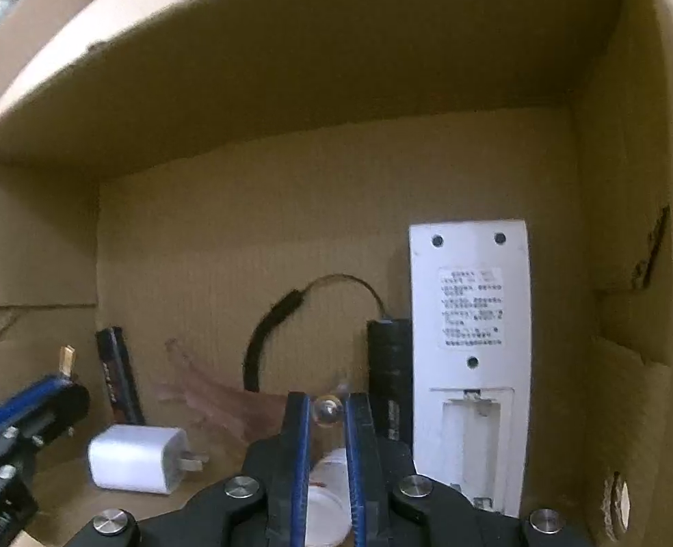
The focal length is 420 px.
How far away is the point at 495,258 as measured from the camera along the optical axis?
142 millimetres

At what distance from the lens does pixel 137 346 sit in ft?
0.731

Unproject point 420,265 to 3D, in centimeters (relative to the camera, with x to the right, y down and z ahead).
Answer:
(3.1, -0.3, 15.1)

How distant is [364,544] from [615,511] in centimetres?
9.8

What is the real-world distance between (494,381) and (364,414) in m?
0.059

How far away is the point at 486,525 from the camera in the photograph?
6.8 centimetres

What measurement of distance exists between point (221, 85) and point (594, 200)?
14.6 centimetres

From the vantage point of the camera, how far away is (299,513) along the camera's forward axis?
71 millimetres

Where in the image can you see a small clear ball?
[327, 412]

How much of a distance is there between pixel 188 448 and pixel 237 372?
5.3cm

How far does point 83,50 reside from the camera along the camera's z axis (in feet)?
0.352

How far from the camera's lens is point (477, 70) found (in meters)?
0.132

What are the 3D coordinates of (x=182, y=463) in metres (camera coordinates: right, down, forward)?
(-0.077, 0.094, 0.185)

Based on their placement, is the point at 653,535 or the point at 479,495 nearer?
the point at 653,535

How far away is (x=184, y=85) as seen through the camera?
0.449 ft

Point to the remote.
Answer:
(468, 346)

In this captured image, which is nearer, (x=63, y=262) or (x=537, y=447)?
(x=537, y=447)

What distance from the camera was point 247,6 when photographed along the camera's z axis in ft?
0.315

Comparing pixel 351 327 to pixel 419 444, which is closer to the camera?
pixel 419 444
